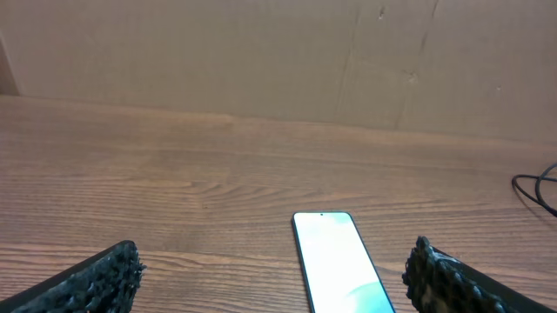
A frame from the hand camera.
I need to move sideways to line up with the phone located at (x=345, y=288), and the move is 6.4 centimeters right.
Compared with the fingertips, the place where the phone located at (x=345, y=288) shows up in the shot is lower.
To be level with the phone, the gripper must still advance 11.7 centimeters.
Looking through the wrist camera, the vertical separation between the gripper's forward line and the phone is 15.9 centimeters down.
